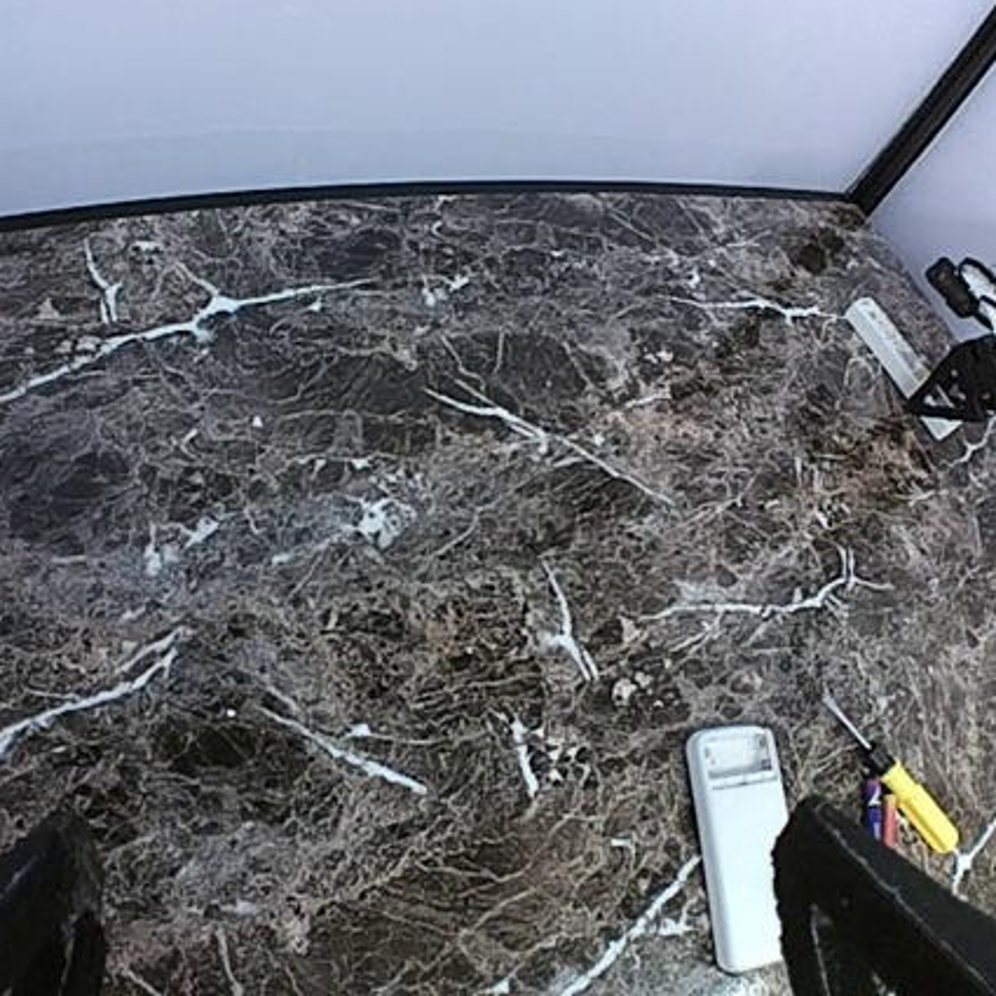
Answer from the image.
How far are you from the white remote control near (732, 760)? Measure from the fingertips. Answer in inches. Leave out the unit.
13.9
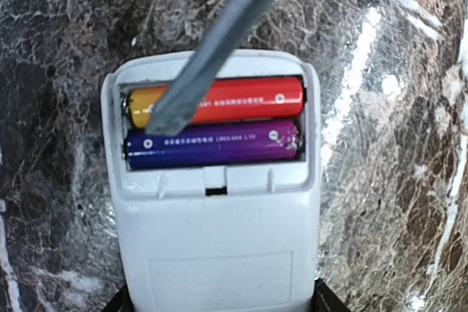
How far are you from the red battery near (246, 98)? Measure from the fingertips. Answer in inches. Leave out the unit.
2.5
